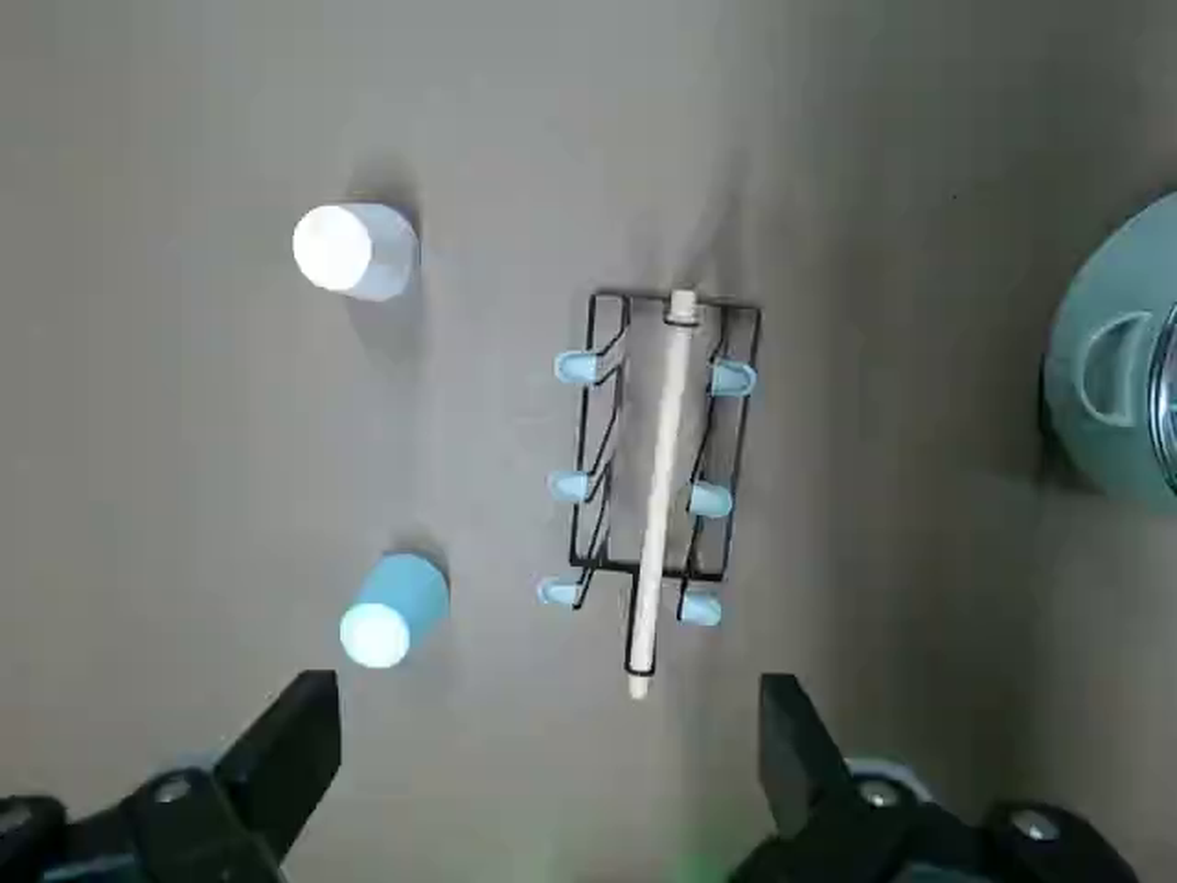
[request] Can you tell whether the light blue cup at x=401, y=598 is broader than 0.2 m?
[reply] nope
